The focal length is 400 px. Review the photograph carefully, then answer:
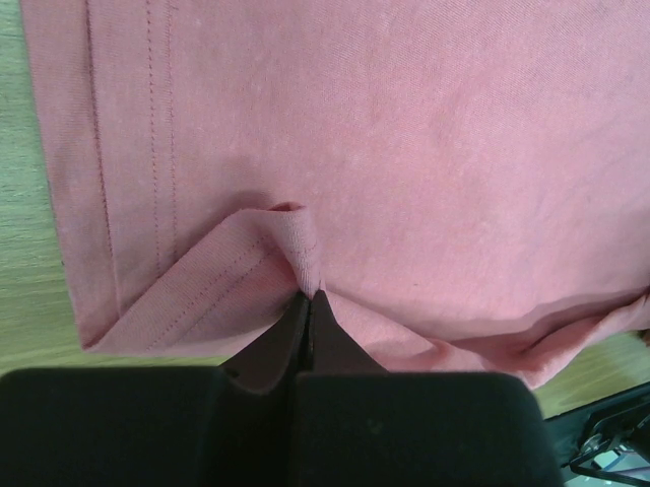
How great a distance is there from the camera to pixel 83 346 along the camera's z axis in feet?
0.49

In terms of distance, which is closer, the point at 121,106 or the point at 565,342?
the point at 121,106

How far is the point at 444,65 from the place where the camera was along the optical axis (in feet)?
0.50

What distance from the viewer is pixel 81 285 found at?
13.9 cm

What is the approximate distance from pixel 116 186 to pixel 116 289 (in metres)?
0.04

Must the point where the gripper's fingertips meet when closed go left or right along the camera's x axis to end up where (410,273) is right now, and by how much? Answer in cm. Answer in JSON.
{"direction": "right", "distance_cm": 4.8}

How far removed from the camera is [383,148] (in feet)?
0.52

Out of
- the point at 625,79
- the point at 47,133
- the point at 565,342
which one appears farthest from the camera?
the point at 565,342

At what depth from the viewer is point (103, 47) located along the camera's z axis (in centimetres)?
10.9

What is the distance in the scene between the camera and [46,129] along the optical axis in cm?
11.4

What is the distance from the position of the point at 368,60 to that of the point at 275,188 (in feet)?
0.18

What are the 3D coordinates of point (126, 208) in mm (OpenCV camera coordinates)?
(-68, -13, 133)

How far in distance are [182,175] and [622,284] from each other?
0.31 m

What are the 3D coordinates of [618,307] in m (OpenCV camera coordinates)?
(0.224, 0.046, 0.303)

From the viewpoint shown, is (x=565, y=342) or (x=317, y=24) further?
(x=565, y=342)

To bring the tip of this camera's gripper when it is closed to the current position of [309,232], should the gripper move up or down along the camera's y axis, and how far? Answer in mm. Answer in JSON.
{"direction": "up", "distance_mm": 24}

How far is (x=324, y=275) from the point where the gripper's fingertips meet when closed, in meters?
0.03

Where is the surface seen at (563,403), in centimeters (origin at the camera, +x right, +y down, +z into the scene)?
(21.3, 14.0, 35.5)

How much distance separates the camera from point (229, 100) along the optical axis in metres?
0.13

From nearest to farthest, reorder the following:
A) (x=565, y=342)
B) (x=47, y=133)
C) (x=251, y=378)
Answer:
(x=251, y=378), (x=47, y=133), (x=565, y=342)

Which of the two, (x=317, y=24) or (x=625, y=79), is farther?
(x=625, y=79)

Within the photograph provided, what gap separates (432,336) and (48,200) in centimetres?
19.5

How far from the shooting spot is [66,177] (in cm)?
12.2

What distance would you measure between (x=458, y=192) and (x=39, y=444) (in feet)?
0.59

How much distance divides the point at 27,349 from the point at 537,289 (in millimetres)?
265

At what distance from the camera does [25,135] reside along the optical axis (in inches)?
4.46

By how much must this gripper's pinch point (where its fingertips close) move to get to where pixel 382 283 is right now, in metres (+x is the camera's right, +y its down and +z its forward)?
(0.033, -0.002, 0.045)
